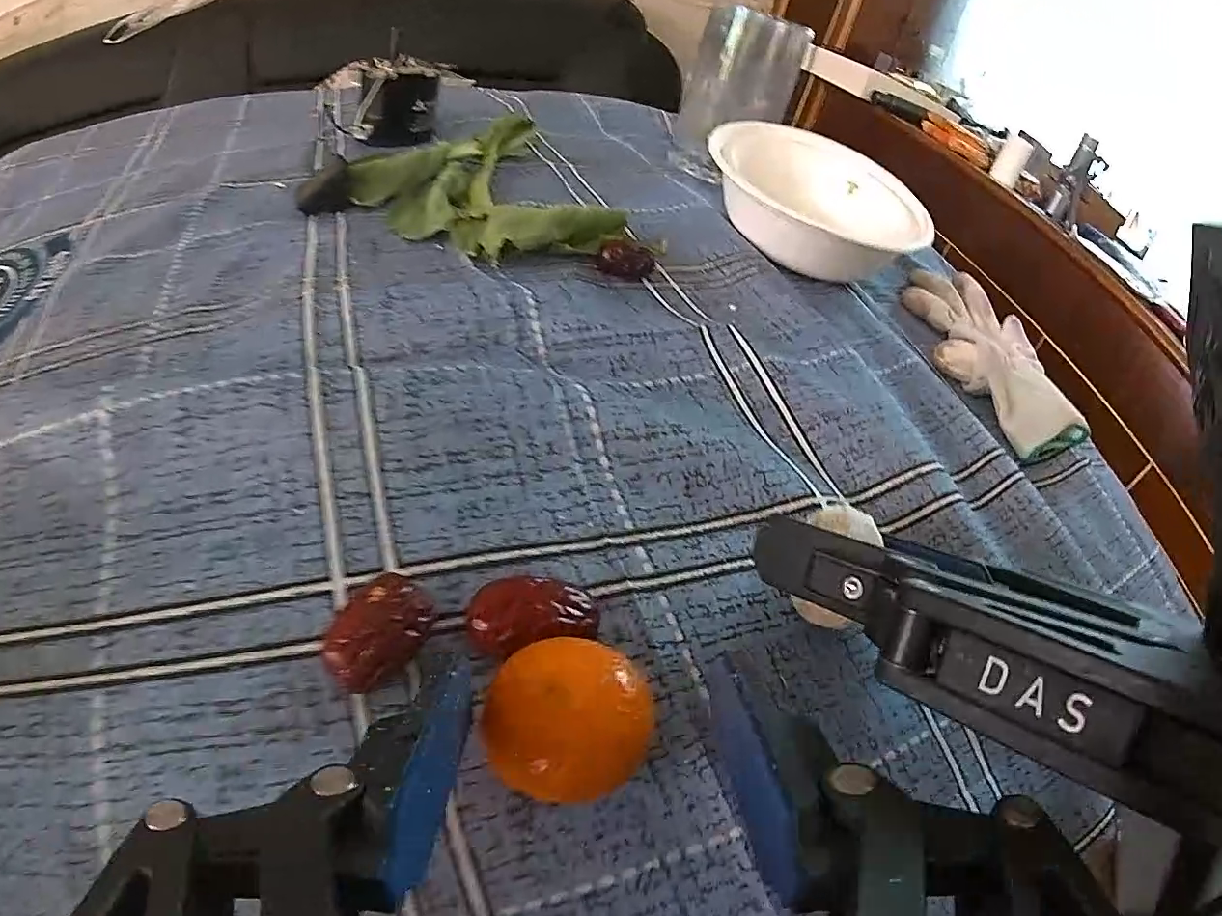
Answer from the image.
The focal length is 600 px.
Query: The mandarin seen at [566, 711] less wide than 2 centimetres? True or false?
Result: False.
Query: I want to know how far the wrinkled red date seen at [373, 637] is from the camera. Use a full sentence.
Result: Looking through the camera, the wrinkled red date seen at [373, 637] is about 12.3 centimetres away.
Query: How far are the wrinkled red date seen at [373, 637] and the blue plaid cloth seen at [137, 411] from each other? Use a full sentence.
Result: The segment joining the wrinkled red date seen at [373, 637] and the blue plaid cloth seen at [137, 411] has a length of 10.8 centimetres.
